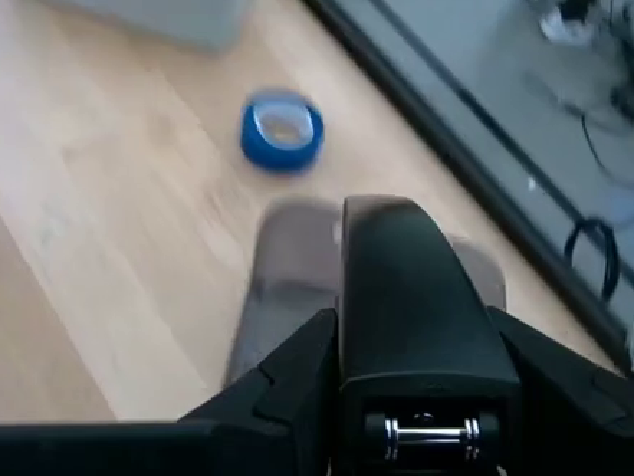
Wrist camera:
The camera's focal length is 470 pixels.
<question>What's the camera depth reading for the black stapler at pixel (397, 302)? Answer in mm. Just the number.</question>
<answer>94</answer>
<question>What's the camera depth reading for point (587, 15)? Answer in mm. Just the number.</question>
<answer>2152</answer>
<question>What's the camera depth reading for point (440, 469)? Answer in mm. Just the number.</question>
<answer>72</answer>
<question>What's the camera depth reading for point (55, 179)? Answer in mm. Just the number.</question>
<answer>313</answer>
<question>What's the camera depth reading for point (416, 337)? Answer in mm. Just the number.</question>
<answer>81</answer>
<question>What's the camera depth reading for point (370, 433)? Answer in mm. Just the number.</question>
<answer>71</answer>
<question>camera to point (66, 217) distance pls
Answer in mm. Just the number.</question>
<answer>301</answer>
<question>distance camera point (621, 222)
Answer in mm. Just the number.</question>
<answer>1610</answer>
